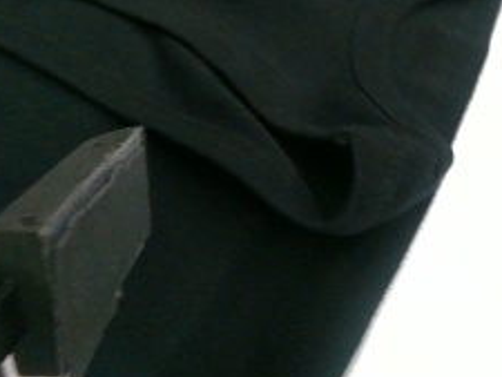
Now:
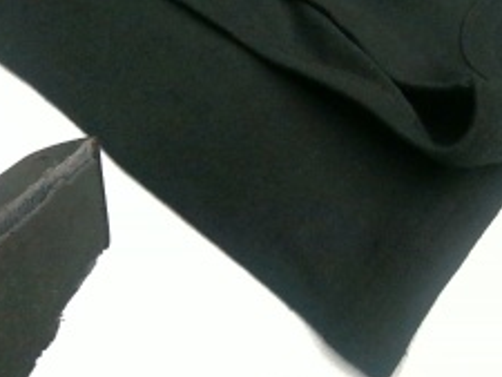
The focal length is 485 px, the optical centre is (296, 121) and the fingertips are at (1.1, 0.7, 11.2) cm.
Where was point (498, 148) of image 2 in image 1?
[387, 207]
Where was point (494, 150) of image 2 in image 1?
[382, 211]
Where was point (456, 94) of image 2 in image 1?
[336, 148]
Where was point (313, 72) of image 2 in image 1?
[176, 131]
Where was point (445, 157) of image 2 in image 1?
[328, 230]
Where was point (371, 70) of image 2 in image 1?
[242, 119]
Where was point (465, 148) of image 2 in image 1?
[348, 219]
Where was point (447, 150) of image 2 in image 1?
[328, 225]
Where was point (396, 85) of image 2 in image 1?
[271, 135]
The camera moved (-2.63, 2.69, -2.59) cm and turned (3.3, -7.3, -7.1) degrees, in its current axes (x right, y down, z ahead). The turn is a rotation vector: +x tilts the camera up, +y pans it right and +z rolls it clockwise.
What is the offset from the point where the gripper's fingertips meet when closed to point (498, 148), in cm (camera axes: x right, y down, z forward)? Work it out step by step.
Same point in image 1: (387, 207)
Lens distortion: small
Corrected for the turn = (387, 207) rotated by (-3.3, 7.3, 7.1) degrees = (441, 254)
Disparity in y = 254 - 148 = 106 px
Pixels from centre = 254 - 121 = 133 px
Depth = (focal length * move down - pixels from centre * move ahead) / disparity = (485 * 2.69 - 133 * (-2.59)) / 106 = (1304.65 - (-344.47)) / 106 = 1649.12 / 106 = 15.6 cm
Right of the camera = (x - centre x) * depth / focal length = (498 - 296) * 15.6 / 485 = 6.5 cm
Down from the camera = (y - centre y) * depth / focal length = (148 - 121) * 15.6 / 485 = 0.9 cm
Offset = (right, down, depth) - fingertips = (6.5, 0.9, 15.6) - (1.1, 0.7, 11.2) = (5.4, 0.2, 4.4) cm
If I closed now, would that point be between the fingertips? no
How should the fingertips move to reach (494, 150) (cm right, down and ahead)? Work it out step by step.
Same point in image 1: (382, 211)
Lens distortion: small
Corrected for the turn = (382, 211) rotated by (-3.3, 7.3, 7.1) degrees = (435, 258)
Disparity in y = 258 - 150 = 108 px
Pixels from centre = 258 - 121 = 137 px
Depth = (focal length * move down - pixels from centre * move ahead) / disparity = (485 * 2.69 - 137 * (-2.59)) / 108 = (1304.65 - (-354.83)) / 108 = 1659.48 / 108 = 15.4 cm
Right of the camera = (x - centre x) * depth / focal length = (494 - 296) * 15.4 / 485 = 6.3 cm
Down from the camera = (y - centre y) * depth / focal length = (150 - 121) * 15.4 / 485 = 0.9 cm
Offset = (right, down, depth) - fingertips = (6.3, 0.9, 15.4) - (1.1, 0.7, 11.2) = (5.2, 0.2, 4.2) cm
If I closed now, would that point be between the fingertips? no
